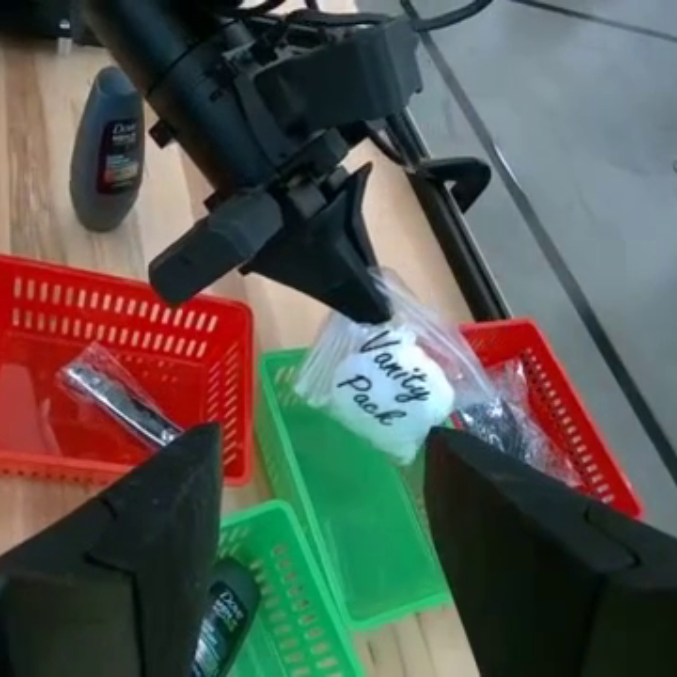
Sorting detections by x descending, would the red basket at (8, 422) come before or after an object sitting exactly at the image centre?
after
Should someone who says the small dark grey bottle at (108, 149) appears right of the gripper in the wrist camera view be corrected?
yes
